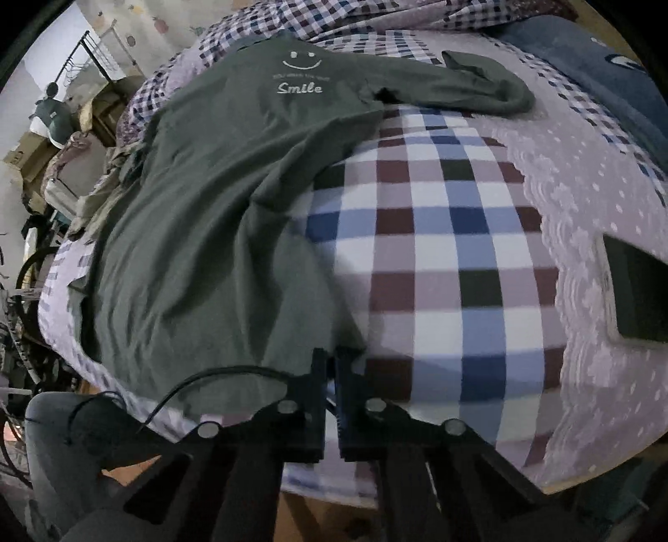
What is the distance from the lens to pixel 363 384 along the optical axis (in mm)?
95

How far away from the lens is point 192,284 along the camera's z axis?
0.591ft

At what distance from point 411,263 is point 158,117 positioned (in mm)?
512

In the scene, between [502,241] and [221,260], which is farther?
[221,260]

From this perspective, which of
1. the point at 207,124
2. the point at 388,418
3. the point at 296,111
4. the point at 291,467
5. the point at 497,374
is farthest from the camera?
the point at 207,124

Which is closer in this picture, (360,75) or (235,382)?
(235,382)

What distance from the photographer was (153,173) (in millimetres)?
311

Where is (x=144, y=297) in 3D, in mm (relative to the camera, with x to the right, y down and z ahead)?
(-171, 8, 193)

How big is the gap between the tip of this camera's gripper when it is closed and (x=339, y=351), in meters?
0.008

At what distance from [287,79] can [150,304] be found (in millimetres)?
325

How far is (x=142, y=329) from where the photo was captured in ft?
0.596

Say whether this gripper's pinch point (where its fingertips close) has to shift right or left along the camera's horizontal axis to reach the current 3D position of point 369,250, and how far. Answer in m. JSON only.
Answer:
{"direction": "right", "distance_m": 0.024}

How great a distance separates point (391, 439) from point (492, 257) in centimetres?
12.1

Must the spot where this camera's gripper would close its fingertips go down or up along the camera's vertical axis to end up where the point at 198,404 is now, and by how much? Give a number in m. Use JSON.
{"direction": "down", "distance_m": 0.045}

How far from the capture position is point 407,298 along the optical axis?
13.8cm

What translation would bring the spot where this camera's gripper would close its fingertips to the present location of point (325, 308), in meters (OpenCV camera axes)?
(-0.003, -0.026, 0.010)

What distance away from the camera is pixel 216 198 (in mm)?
209

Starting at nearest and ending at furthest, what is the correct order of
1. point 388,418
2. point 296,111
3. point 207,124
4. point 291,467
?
point 388,418, point 291,467, point 296,111, point 207,124

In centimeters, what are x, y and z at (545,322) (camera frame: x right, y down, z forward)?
(12.1, 1.9, 10.6)

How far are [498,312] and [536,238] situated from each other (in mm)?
63

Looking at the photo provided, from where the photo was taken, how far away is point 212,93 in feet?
0.954

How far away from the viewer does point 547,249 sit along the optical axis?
12.0cm

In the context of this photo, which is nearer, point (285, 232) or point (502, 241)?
point (502, 241)

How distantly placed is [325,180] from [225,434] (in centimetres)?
18.7

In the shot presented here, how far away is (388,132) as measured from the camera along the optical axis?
22.8 cm

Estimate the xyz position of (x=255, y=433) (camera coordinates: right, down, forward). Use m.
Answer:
(-0.023, 0.044, 0.067)
